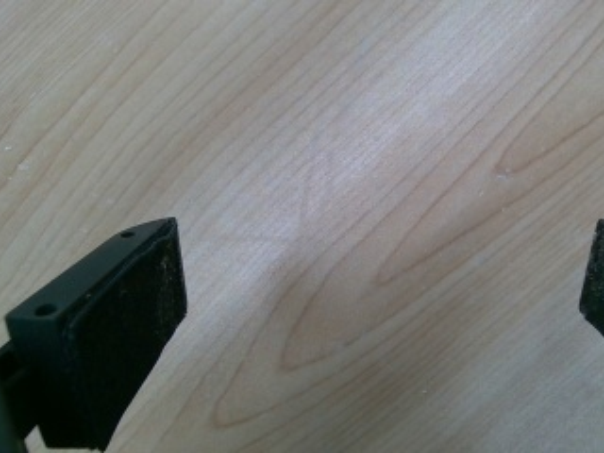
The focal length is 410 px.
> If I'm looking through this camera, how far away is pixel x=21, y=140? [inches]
6
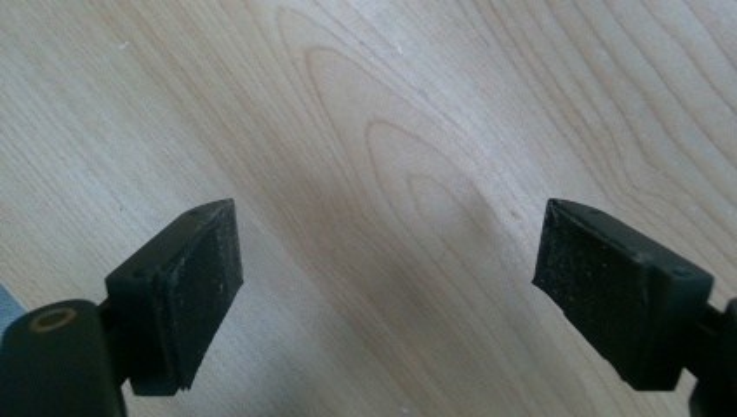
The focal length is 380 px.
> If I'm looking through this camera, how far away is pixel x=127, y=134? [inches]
5
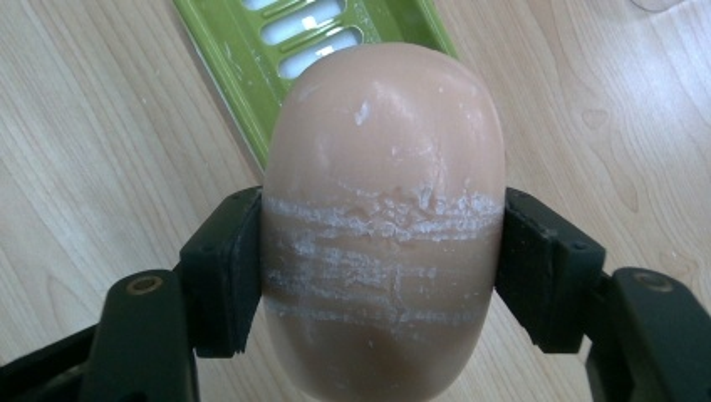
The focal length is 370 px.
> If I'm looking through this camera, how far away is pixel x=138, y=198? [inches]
7
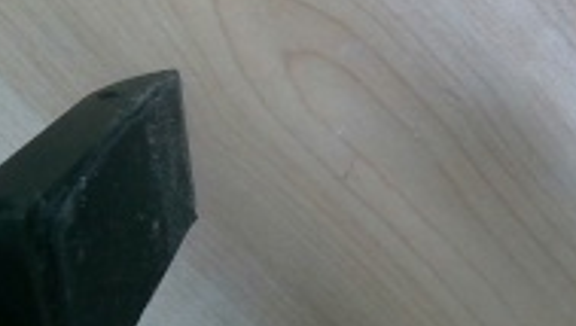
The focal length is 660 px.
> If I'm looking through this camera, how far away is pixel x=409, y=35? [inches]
6
